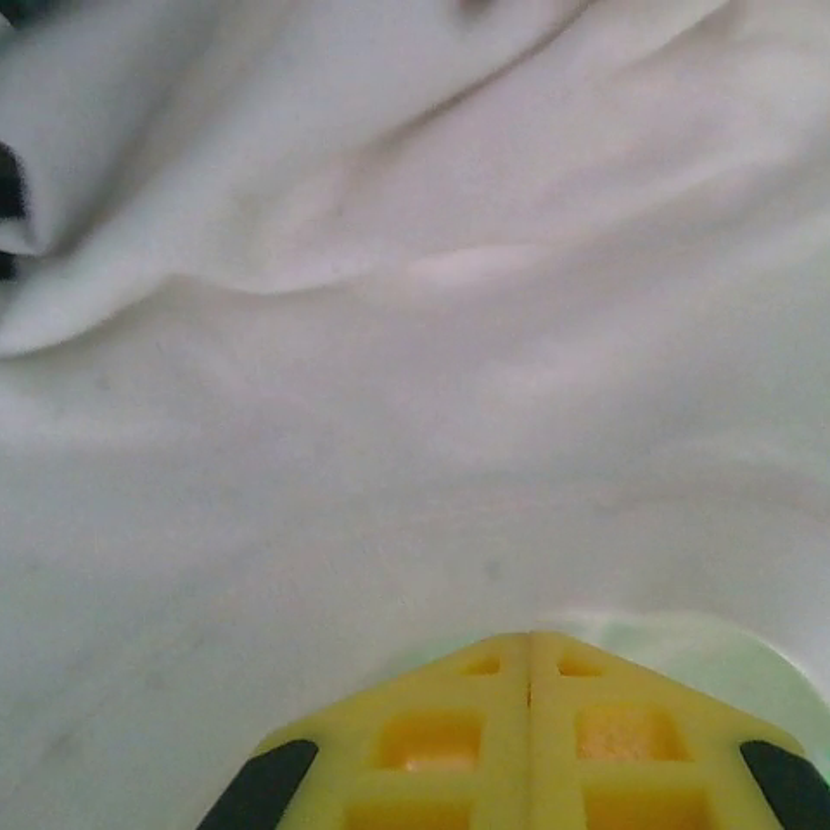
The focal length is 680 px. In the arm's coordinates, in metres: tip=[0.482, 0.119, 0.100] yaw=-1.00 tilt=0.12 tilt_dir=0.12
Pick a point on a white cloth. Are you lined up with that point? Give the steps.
White cloth: at (706, 267)
Going straight down, the gripper lands at: (518, 570)
Offset right in the picture ~ 0.034 m
Offset up in the picture ~ 0.048 m
Picture right, in the arm's axes = (cos(yaw), sin(yaw)) = (cos(-1.00), sin(-1.00)) = (0.540, -0.841)
Picture up, in the arm's axes = (-sin(yaw), cos(yaw)) = (0.841, 0.540)
Move = offset right * picture right + offset up * picture up = 0.034 * (0.540, -0.841) + 0.048 * (0.841, 0.540) = (0.059, -0.003) m
Goal = tip + move = (0.482, 0.119) + (0.059, -0.003) = (0.541, 0.116) m
Length of the move = sqrt(0.059**2 + (-0.003)**2) = 0.059 m
Lined up (within 0.02 m)? 0.059 >= 0.02, so no
